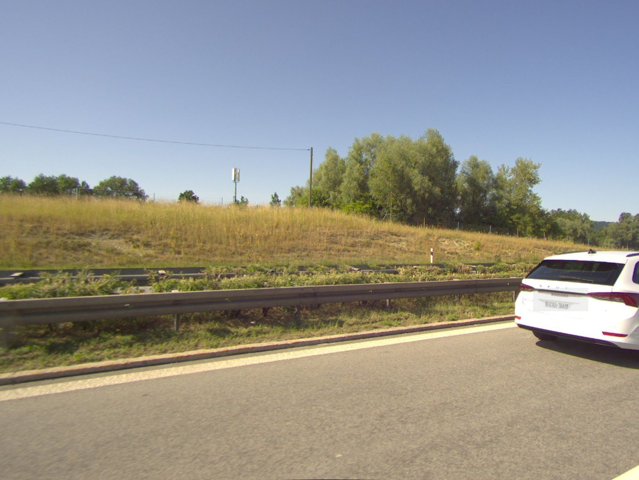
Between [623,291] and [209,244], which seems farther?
[209,244]

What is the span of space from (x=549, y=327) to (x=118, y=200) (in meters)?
28.8

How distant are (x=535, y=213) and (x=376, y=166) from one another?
38574 millimetres

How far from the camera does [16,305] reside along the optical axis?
4.68 meters

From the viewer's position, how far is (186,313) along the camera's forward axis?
250 inches

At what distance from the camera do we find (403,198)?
49991 mm

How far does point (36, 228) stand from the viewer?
21.8 m

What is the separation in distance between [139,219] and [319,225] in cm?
1305

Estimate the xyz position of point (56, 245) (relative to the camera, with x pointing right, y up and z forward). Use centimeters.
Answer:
(-1384, -29, 2117)

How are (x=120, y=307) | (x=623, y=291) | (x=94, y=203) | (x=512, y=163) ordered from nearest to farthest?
(x=623, y=291), (x=120, y=307), (x=94, y=203), (x=512, y=163)

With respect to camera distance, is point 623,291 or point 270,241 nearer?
point 623,291

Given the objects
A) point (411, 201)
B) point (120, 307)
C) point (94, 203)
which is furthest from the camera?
point (411, 201)

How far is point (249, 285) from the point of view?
617cm

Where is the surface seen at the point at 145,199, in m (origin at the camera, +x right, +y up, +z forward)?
(-13.16, 2.95, 30.34)

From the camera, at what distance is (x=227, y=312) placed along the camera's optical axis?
6626 mm

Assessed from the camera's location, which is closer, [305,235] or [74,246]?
[74,246]

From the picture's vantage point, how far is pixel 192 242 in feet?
81.2

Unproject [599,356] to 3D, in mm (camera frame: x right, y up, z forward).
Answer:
(3130, -1251, 4287)

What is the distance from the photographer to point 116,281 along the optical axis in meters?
5.55

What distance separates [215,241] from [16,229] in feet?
33.4

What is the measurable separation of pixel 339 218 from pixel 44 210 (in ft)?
67.3

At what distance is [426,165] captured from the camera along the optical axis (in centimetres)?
5288

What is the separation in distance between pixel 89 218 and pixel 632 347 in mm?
25888
